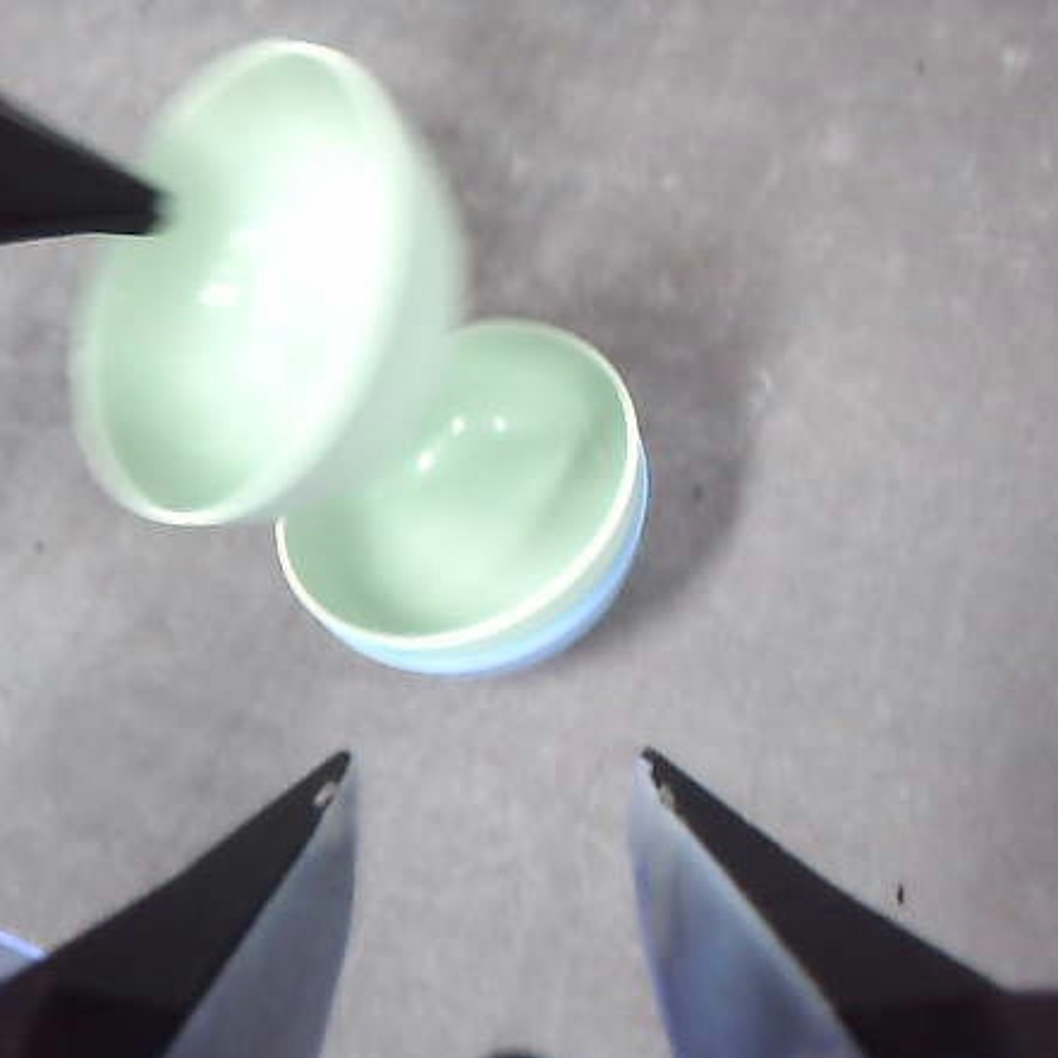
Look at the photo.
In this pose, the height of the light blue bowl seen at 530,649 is 0.063 meters.
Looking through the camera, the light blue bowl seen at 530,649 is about 0.362 meters away.
